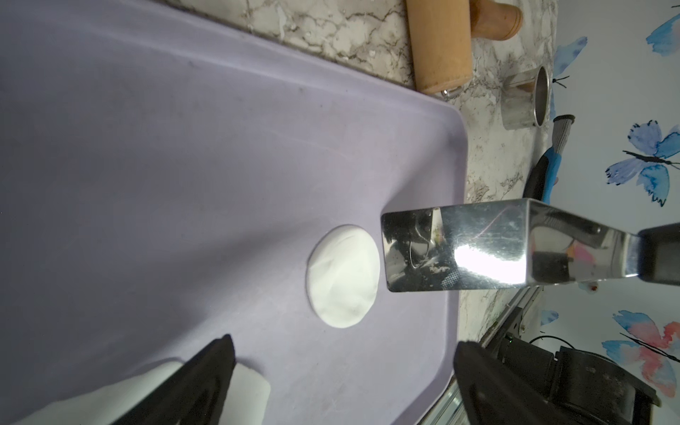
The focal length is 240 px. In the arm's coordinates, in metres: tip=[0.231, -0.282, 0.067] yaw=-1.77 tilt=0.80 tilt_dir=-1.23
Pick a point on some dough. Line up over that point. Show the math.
Dough: at (343, 267)
Where the gripper would land: (282, 306)
Gap right in the picture ≈ 0.043 m
Gap up in the picture ≈ 0.013 m
Picture right, in the arm's axes = (cos(yaw), sin(yaw)) = (cos(-1.77), sin(-1.77)) = (-0.198, -0.980)
Picture up, in the arm's axes = (-sin(yaw), cos(yaw)) = (0.980, -0.198)
Move = gap right · picture right + gap up · picture up = 0.043 · (-0.198, -0.980) + 0.013 · (0.980, -0.198) = (0.004, -0.045) m
Target = tip + move = (0.231, -0.282) + (0.004, -0.045) = (0.235, -0.327) m
Length of the move = √(0.004² + (-0.045)²) = 0.045 m
Lined up already (within 0.02 m)? 0.045 ≥ 0.02, so no
